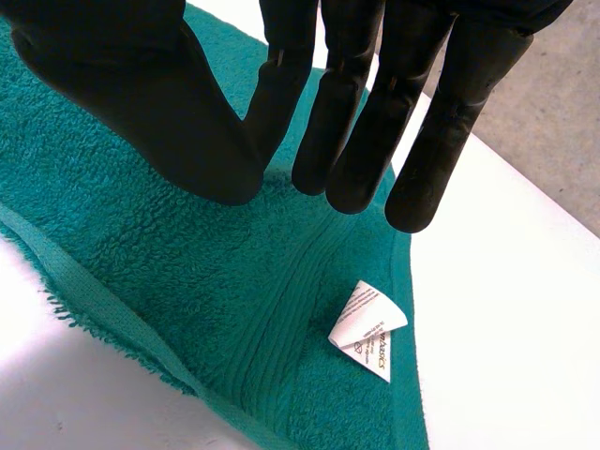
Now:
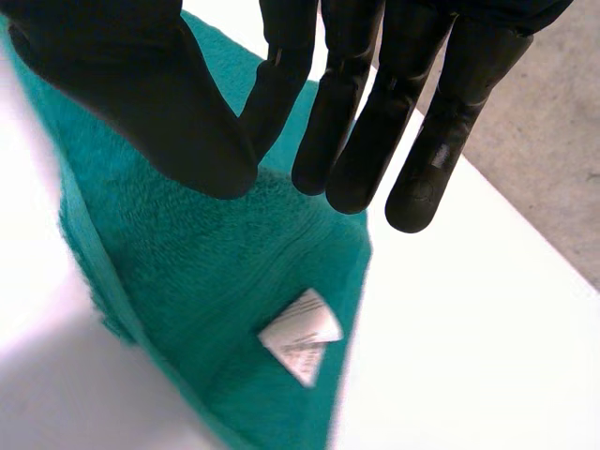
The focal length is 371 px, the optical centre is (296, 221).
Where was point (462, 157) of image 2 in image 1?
[483, 144]
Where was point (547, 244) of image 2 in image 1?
[582, 227]
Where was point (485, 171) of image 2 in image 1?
[508, 156]
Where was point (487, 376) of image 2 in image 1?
[545, 370]
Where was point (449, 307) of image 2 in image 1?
[494, 297]
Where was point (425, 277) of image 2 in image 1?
[465, 267]
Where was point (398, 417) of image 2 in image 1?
[458, 421]
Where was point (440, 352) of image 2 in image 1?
[492, 347]
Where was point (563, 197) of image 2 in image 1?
[596, 177]
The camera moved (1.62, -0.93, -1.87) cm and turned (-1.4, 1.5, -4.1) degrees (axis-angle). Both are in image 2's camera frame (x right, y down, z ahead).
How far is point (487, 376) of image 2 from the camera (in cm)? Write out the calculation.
Same point in image 1: (545, 370)
Lens distortion: small
Corrected for the turn = (545, 370) rotated by (1.4, -1.5, 4.1) degrees = (518, 374)
Shift in x = 518 - 487 = 31 px
Pixels from centre = 518 - 296 = 222 px
Depth = (focal length × move right - pixels from centre × move ahead) / shift = (371 × 1.62 - 222 × (-1.87)) / 31 = (601.02 - (-415.14)) / 31 = 1016.16 / 31 = 32.8 cm
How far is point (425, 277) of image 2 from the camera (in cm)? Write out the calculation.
Same point in image 1: (465, 267)
Lens distortion: small
Corrected for the turn = (465, 267) rotated by (1.4, -1.5, 4.1) degrees = (450, 269)
Shift in x = 450 - 425 = 25 px
Pixels from centre = 450 - 296 = 154 px
Depth = (focal length × move right - pixels from centre × move ahead) / shift = (371 × 1.62 - 154 × (-1.87)) / 25 = (601.02 - (-287.98)) / 25 = 889 / 25 = 35.6 cm
